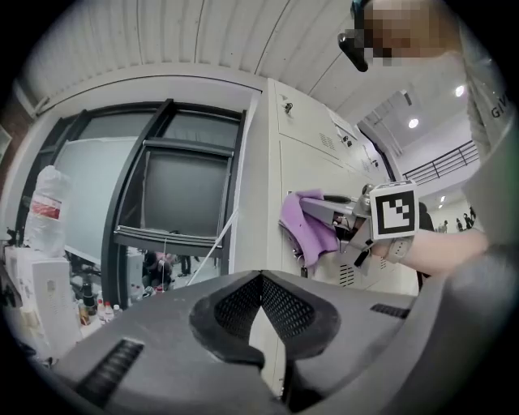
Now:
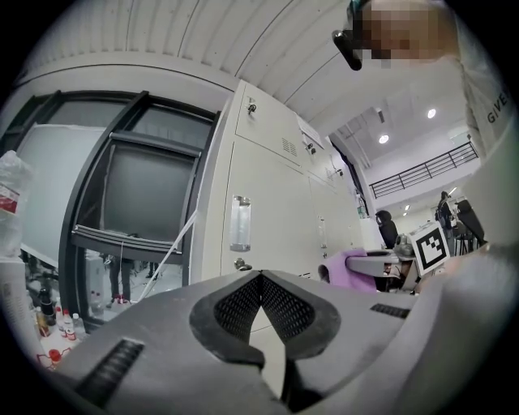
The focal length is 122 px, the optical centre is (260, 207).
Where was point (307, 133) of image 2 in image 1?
[340, 125]
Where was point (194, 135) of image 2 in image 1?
[222, 136]
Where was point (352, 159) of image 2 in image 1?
[382, 146]
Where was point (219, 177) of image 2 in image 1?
[273, 175]
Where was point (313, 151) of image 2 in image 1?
[349, 143]
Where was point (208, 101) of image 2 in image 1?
[233, 102]
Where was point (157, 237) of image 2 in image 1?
[199, 233]
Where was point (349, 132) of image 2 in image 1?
[376, 118]
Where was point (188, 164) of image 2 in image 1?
[221, 163]
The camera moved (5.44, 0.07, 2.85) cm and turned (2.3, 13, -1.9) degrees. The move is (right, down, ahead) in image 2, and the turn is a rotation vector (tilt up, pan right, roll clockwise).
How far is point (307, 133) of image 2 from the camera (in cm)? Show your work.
Match in image 1: (340, 125)
Lens distortion: too large to triangulate
Estimated depth ≈ 59.1 cm
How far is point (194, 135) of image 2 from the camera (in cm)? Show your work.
Match in image 1: (222, 136)
Lens distortion: too large to triangulate
Estimated depth ≈ 113.9 cm
